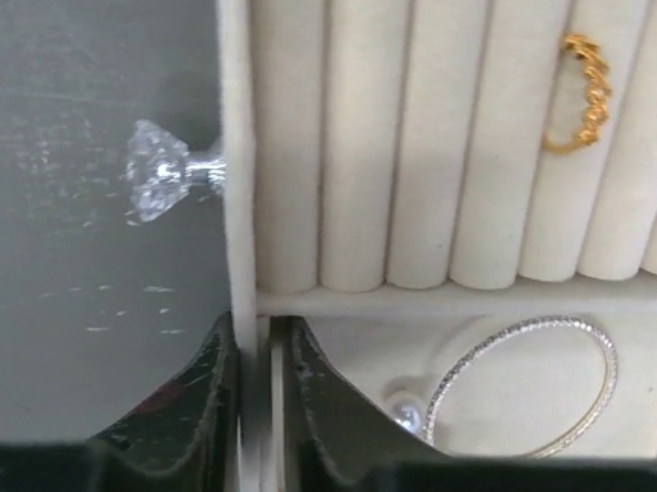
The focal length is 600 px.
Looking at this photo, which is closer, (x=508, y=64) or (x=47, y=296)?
(x=508, y=64)

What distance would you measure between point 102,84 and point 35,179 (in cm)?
2.7

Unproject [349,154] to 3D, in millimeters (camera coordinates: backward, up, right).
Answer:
(-121, 18, 4)

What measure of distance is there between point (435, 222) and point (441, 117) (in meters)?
0.022

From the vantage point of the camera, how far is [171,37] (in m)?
0.116

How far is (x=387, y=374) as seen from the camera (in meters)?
0.162

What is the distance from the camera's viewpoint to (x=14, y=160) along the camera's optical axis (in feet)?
0.403

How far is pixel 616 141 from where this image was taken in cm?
12.8

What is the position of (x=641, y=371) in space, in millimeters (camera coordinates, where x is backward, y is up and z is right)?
(-174, -35, 88)

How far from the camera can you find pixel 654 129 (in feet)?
0.414

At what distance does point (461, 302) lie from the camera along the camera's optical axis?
0.136 m

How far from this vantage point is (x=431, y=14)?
111mm

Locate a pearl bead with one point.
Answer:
(406, 415)

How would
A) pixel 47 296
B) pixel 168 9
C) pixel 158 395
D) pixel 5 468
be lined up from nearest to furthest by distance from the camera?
pixel 5 468 → pixel 158 395 → pixel 168 9 → pixel 47 296

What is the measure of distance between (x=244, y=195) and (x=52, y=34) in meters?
0.049

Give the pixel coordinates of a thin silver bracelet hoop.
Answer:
(523, 389)

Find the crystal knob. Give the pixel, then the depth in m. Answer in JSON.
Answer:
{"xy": [158, 169], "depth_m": 0.129}

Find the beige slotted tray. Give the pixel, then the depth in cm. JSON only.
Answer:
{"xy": [234, 108], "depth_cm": 11.0}

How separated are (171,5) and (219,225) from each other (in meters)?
0.049

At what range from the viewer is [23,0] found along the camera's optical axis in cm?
10.9
